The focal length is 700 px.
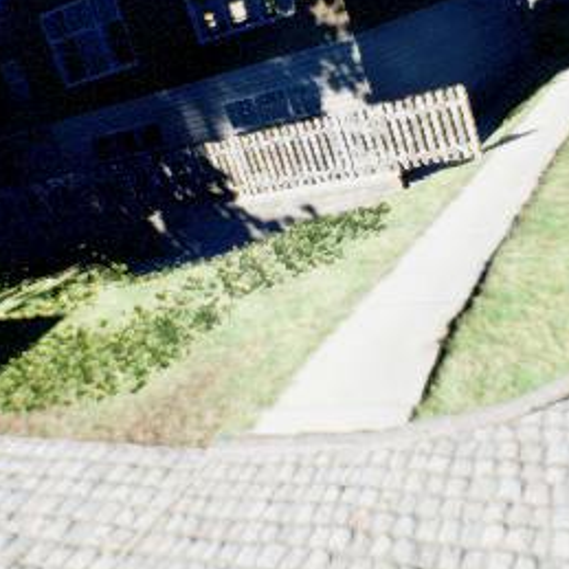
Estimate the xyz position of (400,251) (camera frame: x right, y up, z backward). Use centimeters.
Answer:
(143, 44, -850)

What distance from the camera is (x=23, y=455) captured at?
7.28 meters

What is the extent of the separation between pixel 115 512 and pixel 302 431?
1.51 metres

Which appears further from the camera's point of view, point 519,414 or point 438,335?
point 438,335

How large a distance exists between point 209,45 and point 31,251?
7245mm

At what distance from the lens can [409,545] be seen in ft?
14.2

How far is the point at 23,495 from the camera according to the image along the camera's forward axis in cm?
659

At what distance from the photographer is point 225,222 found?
1507 centimetres

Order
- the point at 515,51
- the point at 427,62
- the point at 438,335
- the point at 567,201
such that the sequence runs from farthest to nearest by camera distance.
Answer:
1. the point at 515,51
2. the point at 427,62
3. the point at 567,201
4. the point at 438,335

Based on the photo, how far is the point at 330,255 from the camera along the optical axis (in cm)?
956

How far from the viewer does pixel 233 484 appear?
5.57 m

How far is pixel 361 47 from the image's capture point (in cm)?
1444

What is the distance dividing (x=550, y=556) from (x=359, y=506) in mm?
1264

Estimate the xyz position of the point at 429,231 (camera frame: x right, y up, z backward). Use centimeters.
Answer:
(186, 71, -882)

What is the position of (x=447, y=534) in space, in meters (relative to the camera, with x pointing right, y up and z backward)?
(0.95, -1.38, -4.30)

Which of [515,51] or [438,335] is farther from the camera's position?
[515,51]

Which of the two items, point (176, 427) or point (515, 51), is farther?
point (515, 51)

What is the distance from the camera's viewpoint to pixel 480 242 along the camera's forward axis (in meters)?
7.93

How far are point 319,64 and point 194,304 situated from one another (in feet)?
25.0

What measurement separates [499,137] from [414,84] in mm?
4791

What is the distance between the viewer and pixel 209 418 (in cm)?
665

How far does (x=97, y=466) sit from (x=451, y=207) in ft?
17.8

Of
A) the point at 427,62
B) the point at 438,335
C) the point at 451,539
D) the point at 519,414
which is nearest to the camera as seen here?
the point at 451,539
